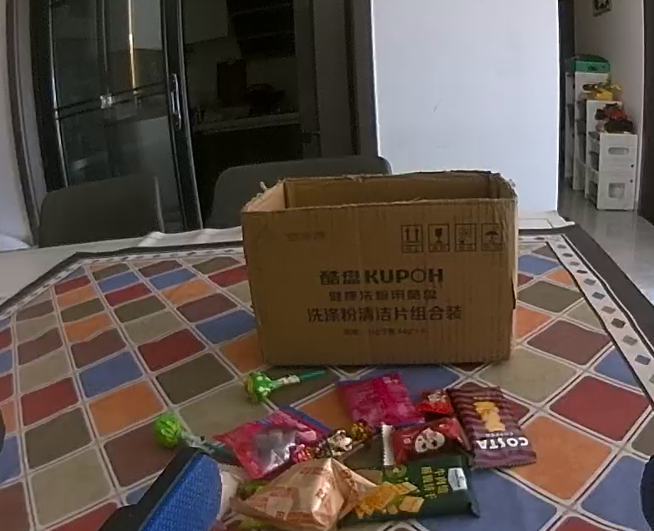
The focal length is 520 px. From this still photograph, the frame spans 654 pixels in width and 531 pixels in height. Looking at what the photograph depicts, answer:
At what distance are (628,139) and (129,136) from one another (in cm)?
326.4

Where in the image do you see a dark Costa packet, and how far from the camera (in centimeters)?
(495, 436), 33.4 centimeters

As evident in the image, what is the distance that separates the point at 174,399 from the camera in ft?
1.494

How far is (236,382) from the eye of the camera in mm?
470

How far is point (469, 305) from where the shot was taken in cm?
42.0

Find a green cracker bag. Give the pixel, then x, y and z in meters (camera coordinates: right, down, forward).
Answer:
(414, 490), at (0.051, 0.141, 0.299)

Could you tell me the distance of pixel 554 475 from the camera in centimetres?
30.0

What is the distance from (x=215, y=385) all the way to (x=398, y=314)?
18.6cm

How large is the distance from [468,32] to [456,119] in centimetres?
29.2

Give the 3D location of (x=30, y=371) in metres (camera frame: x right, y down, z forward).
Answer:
(-0.364, 0.117, 0.538)

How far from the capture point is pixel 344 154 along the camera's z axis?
6.020 ft

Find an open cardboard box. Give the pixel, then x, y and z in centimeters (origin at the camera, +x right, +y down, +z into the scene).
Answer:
(382,273), at (4.6, 0.7, 42.5)

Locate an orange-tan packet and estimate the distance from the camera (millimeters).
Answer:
(303, 494), 270 millimeters

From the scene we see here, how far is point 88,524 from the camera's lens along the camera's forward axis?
30.9 centimetres

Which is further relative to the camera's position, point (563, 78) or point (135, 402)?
point (563, 78)

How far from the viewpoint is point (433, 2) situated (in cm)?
146.3

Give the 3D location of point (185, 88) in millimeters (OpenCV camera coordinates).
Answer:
(-558, -663, 1830)

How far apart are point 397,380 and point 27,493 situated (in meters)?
0.331

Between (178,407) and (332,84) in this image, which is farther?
(332,84)

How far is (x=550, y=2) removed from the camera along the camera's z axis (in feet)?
4.554

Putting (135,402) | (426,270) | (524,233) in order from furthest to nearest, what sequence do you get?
(524,233)
(135,402)
(426,270)
